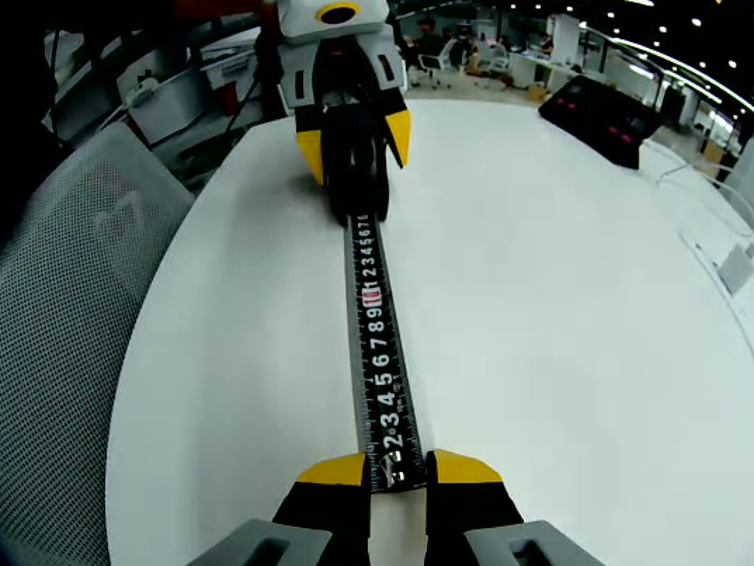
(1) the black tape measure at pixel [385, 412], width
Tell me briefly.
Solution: About 0.024 meters.
